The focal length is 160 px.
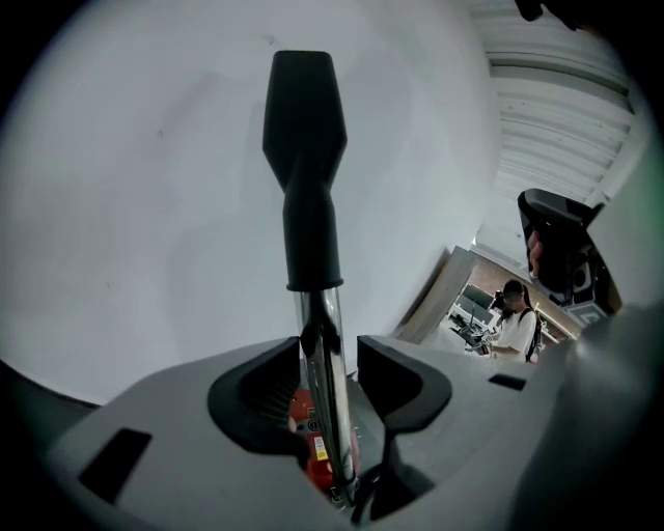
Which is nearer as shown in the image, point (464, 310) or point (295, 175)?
point (295, 175)

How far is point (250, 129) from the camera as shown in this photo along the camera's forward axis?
0.155 metres

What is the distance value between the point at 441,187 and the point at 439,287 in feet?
1.778

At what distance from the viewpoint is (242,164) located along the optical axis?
17.3 centimetres

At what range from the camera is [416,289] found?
2.562 feet

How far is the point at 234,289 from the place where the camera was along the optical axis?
0.249 m

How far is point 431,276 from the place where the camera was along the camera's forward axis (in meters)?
0.840

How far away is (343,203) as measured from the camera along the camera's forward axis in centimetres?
29.3

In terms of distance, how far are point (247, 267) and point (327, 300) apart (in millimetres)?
203

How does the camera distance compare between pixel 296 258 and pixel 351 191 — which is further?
pixel 351 191

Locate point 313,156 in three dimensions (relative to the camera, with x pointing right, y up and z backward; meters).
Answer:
(-0.012, 0.072, -0.091)

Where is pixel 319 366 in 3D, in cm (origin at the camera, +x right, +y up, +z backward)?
(-1.0, -7.4, -10.1)

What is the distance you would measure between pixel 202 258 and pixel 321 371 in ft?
0.747

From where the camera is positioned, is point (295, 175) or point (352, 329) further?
point (352, 329)

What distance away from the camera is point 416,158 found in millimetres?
342

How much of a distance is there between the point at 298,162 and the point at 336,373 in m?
0.152

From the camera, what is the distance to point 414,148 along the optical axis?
0.323 m
